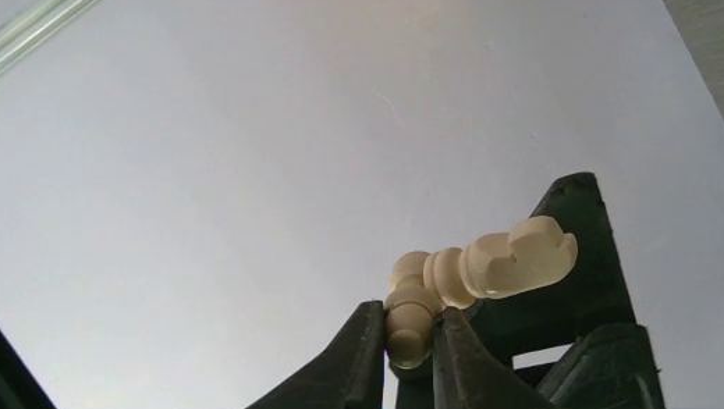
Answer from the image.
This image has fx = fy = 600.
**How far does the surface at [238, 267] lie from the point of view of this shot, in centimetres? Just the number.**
79.3

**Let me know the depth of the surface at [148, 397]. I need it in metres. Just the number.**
0.852

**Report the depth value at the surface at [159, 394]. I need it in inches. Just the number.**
33.4

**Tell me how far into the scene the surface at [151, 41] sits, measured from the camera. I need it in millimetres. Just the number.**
757

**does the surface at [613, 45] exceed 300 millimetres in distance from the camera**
Yes

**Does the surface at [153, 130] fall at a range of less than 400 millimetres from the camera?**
No

